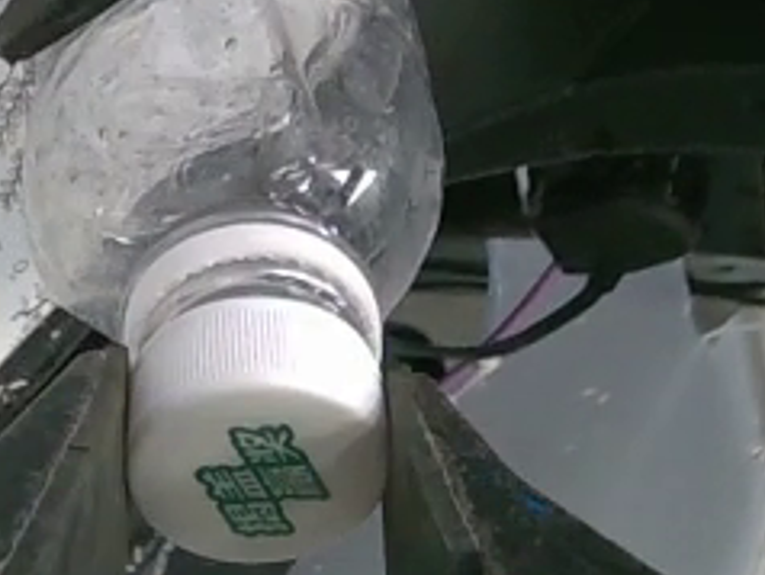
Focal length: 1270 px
Shooting from very close at one fixed distance, which of the white cap @ <255, 454> or the bottle @ <236, 133> would need more photos stitched together to cover all of it? -> The bottle
To slide the white cap @ <255, 454> away from the centre of the photo, which side of it should I push, right or left? -> Right
When carrying the bottle @ <236, 133> past obstacles, does the arm need more clearance than with the white cap @ <255, 454>? -> Yes
Which edge of the photo, left or right, is the white cap @ <255, 454> nearer to? -> Left
